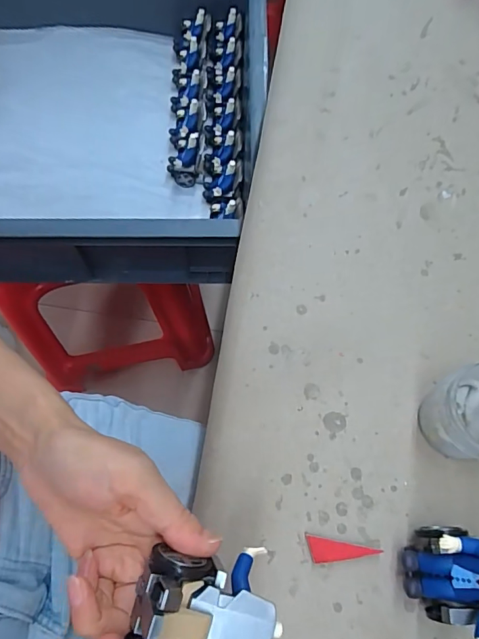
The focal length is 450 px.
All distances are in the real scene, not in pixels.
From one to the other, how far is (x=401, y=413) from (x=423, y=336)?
0.06 m

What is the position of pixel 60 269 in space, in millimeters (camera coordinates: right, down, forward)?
(-218, -56, 540)

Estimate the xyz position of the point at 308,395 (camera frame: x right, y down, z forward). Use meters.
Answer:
(0.044, 0.051, 0.287)

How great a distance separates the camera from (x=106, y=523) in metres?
0.21

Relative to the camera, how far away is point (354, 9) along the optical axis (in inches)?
17.05

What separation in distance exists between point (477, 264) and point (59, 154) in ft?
1.81

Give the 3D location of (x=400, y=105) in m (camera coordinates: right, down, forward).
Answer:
(0.124, -0.162, 0.387)

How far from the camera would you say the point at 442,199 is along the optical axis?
13.98 inches

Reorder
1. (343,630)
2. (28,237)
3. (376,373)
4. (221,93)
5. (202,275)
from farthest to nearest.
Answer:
(221,93)
(202,275)
(28,237)
(376,373)
(343,630)

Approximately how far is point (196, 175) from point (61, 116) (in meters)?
0.24

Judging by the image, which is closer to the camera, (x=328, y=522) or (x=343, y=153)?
(x=328, y=522)

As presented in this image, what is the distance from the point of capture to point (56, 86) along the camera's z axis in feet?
2.29

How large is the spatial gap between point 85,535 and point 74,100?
65.7 cm

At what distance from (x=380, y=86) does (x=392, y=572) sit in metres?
0.36

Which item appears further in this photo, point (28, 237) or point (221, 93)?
point (221, 93)

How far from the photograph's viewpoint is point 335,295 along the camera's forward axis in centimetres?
31.8

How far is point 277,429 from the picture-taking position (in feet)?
0.91

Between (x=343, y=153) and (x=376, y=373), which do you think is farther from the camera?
(x=343, y=153)

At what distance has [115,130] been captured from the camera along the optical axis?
2.200 ft

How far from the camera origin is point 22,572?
11.72 inches

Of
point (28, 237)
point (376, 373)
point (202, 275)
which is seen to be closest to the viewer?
point (376, 373)

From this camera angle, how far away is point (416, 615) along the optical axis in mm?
241

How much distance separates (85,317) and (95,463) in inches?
39.08
